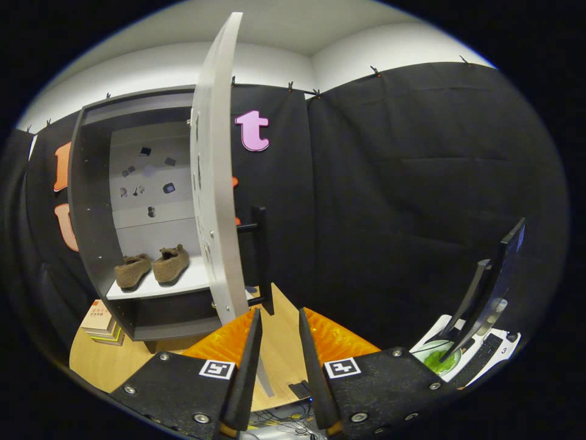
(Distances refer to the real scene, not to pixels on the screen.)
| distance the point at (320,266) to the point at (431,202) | 74.7cm. |
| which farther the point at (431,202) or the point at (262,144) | The point at (262,144). |
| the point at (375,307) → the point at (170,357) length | 101.9cm. |
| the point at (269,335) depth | 58.9cm. |
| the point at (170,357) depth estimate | 6.3cm. |
